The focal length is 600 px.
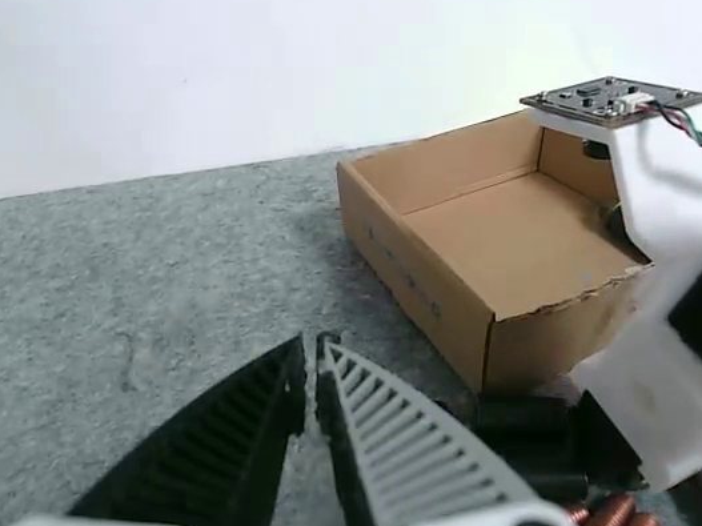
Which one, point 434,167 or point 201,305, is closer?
point 201,305

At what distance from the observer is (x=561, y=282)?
31.6 cm

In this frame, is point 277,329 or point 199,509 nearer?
point 199,509

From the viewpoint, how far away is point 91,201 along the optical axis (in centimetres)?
43.7

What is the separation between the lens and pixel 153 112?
0.437 metres

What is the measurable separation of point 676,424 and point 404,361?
0.455ft

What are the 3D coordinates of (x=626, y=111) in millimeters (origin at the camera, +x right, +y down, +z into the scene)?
(78, -43, 172)

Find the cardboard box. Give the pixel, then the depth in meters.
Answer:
(414, 276), 0.281 meters

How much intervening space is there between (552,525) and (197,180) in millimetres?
408

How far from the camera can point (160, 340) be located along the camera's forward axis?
0.311 meters

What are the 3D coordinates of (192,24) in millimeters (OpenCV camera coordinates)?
(-108, -162, 405)

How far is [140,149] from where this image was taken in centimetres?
45.2

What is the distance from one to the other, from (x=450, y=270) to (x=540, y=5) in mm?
273

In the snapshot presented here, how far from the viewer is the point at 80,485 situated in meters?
0.245

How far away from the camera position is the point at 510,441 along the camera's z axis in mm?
234

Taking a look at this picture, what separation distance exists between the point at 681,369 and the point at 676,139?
0.063 meters

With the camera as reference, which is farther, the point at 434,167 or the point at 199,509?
the point at 434,167

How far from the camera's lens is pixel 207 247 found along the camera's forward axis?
377mm
